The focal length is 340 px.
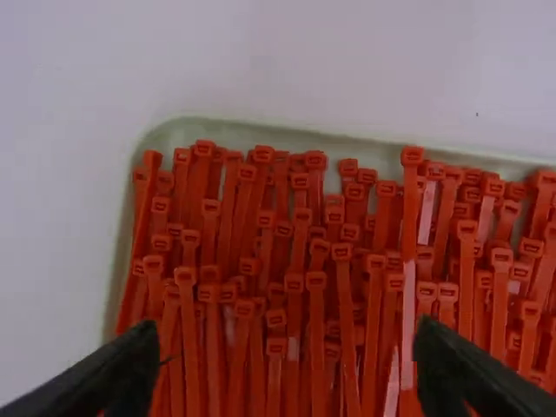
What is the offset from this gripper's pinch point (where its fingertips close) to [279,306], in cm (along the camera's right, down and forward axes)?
(-0.3, 1.0, 6.6)

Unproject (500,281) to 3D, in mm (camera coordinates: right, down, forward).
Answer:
(97, 31, 152)

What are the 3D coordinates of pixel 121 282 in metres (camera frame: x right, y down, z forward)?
(-0.082, 0.035, 0.168)

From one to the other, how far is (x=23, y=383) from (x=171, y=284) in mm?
101

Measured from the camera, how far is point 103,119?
180 mm

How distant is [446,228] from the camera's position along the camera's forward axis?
160 mm

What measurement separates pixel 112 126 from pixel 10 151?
5.7 cm

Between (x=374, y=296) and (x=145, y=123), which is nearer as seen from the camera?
(x=374, y=296)

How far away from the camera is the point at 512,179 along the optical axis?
6.52 inches

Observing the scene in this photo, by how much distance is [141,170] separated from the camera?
0.168 m

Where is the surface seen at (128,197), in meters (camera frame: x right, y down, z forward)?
(-0.079, -0.007, 0.170)

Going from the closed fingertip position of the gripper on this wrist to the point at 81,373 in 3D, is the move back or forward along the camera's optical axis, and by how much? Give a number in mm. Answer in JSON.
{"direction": "back", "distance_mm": 33}

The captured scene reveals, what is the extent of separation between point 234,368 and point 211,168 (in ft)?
0.318

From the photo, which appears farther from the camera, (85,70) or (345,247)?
(85,70)

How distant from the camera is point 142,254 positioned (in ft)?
0.545

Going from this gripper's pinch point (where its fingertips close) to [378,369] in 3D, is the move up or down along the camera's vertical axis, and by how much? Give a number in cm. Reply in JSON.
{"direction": "down", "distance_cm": 3.8}

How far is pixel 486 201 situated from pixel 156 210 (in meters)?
0.159

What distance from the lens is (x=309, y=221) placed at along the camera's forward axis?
161mm

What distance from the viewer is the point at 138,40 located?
0.596ft

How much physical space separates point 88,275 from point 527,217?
0.223 metres

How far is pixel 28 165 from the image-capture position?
0.591 ft

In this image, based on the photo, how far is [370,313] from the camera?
0.151 meters

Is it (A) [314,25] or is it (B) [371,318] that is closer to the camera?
(B) [371,318]

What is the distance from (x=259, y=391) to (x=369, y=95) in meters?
0.156

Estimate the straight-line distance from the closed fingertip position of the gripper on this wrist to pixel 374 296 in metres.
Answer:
0.069
